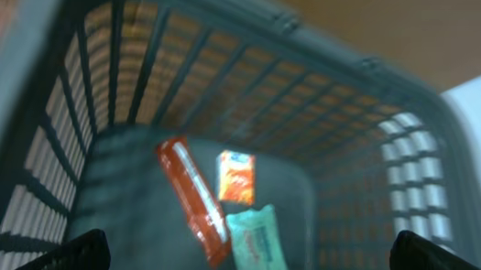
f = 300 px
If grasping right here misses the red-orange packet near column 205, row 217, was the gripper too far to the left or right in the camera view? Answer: Right
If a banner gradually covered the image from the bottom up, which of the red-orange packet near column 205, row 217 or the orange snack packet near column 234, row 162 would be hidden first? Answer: The red-orange packet
